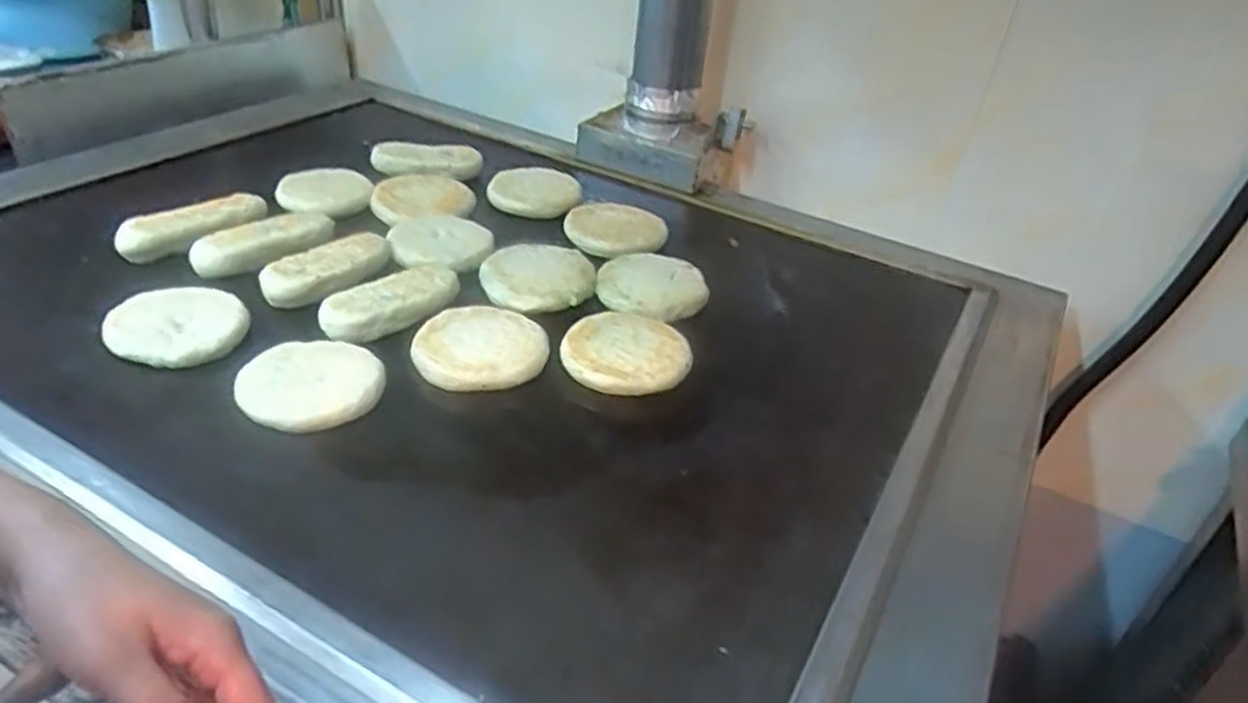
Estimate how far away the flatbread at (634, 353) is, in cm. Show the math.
Edges: (562, 340), (689, 371)
Real size ≈ 12.6 cm
Apparent size = √((689 - 562)² + (371 - 340)²) = 131 px
Focal length ≈ 810 px
Depth = focal length · real size / apparent size = 810 · 12.6 / 131 = 77.9 cm
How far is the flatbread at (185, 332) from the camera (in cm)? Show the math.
Edges: (100, 325), (250, 325)
Real size ≈ 13.6 cm
Apparent size = 250 - 100 = 150 px
Depth = focal length · real size / apparent size = 810 · 13.6 / 150 = 73.4 cm
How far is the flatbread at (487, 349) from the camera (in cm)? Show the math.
Edges: (409, 349), (549, 349)
Real size ≈ 13.1 cm
Apparent size = 549 - 409 = 140 px
Depth = focal length · real size / apparent size = 810 · 13.1 / 140 = 75.8 cm
